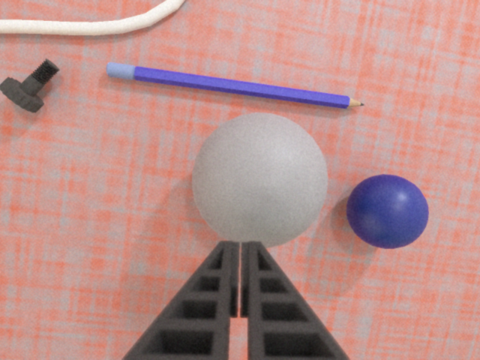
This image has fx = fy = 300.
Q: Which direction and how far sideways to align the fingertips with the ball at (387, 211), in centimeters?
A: About 7.5 centimeters to the right, I think.
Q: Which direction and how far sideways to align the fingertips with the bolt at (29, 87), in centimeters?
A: About 10.8 centimeters to the left, I think.
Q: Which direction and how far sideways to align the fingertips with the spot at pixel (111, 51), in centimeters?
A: About 7.3 centimeters to the left, I think.
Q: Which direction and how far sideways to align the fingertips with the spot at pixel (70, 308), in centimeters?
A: About 10.4 centimeters to the left, I think.
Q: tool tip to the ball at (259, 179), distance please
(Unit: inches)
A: I'd put it at 1.2 inches.
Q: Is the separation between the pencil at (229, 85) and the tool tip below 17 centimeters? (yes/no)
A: Yes.
